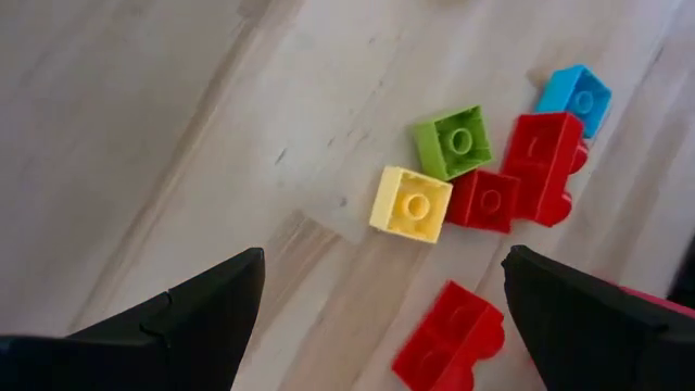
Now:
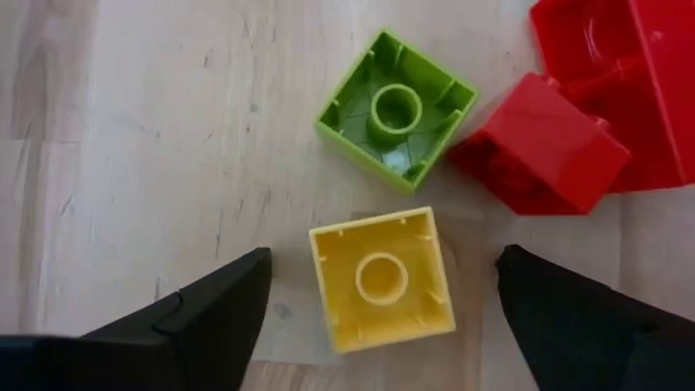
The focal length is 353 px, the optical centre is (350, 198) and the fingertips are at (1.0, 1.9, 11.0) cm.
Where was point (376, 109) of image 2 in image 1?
[453, 137]
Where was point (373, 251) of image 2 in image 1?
[420, 192]
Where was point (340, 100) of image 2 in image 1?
[438, 122]
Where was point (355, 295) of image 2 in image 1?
[401, 208]
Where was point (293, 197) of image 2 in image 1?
[378, 144]
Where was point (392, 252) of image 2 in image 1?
[427, 197]
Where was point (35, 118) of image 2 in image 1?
[257, 9]
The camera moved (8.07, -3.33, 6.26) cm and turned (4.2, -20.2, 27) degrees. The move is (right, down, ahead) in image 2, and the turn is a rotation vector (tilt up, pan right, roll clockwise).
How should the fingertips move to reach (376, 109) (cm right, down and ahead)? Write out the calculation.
Match in image 1: (453, 137)
Lens distortion: small
Without the rotation = (453, 137) rotated by (-4.2, 20.2, -27) degrees = (560, 77)
Parallax in x = 560 - 376 = 184 px
Pixels from centre = 560 - 350 = 210 px
Depth = (focal length * move right - pixels from centre * move ahead) / parallax = (353 * 8.07 - 210 * 6.26) / 184 = (2848.71 - 1314.6) / 184 = 1534.11 / 184 = 8.3 cm
Right of the camera = (x - centre x) * depth / focal length = (376 - 350) * 8.3 / 353 = 0.6 cm
Down from the camera = (y - centre y) * depth / focal length = (109 - 198) * 8.3 / 353 = -2.1 cm
From the fingertips = (right, down, depth) - fingertips = (0.6, -2.1, 8.3) - (1.0, 1.9, 11.0) = (-0.4, -4.0, -2.7) cm
Between the fingers? no
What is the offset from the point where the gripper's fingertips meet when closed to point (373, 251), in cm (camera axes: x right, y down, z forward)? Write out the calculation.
Match in image 1: (420, 192)
Lens distortion: small
Without the rotation = (420, 192) rotated by (-4.2, 20.2, -27) degrees = (554, 151)
Parallax in x = 554 - 373 = 181 px
Pixels from centre = 554 - 350 = 204 px
Depth = (focal length * move right - pixels from centre * move ahead) / parallax = (353 * 8.07 - 204 * 6.26) / 181 = (2848.71 - 1277.04) / 181 = 1571.67 / 181 = 8.7 cm
Right of the camera = (x - centre x) * depth / focal length = (373 - 350) * 8.7 / 353 = 0.6 cm
Down from the camera = (y - centre y) * depth / focal length = (251 - 198) * 8.7 / 353 = 1.3 cm
From the fingertips = (right, down, depth) - fingertips = (0.6, 1.3, 8.7) - (1.0, 1.9, 11.0) = (-0.4, -0.6, -2.3) cm
Between the fingers? maybe
